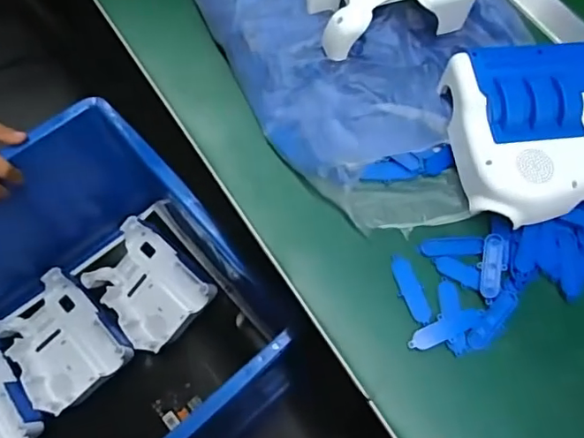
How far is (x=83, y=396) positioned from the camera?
828 millimetres

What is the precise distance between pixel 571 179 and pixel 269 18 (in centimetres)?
28.4

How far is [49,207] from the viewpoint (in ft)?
3.046

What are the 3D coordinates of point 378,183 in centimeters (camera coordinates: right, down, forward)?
(7.4, -3.0, 44.8)

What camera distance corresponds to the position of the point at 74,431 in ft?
2.772

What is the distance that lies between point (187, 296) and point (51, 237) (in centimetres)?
26.6

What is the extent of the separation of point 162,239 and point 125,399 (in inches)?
10.37

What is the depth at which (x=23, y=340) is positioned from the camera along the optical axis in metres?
0.876

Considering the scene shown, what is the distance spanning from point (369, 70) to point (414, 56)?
0.058 meters

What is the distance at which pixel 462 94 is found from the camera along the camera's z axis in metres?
0.415

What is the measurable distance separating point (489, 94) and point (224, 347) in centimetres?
63.0

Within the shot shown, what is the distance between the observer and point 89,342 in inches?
34.69

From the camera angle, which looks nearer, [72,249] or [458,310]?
[458,310]

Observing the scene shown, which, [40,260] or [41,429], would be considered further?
[40,260]

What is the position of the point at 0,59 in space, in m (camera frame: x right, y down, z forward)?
(-0.720, -0.396, 1.385)

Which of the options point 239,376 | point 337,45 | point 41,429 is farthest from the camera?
point 41,429

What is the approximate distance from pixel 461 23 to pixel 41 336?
783 millimetres

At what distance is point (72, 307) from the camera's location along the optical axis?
2.960 feet

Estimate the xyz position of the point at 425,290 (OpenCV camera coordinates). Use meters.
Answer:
(0.105, 0.056, 0.413)

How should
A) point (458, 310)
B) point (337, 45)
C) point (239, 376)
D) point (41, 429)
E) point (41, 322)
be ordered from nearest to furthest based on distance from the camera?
point (458, 310)
point (337, 45)
point (239, 376)
point (41, 429)
point (41, 322)

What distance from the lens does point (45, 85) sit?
4.498 ft

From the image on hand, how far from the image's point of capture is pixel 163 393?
855 millimetres

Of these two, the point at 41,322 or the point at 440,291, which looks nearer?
the point at 440,291
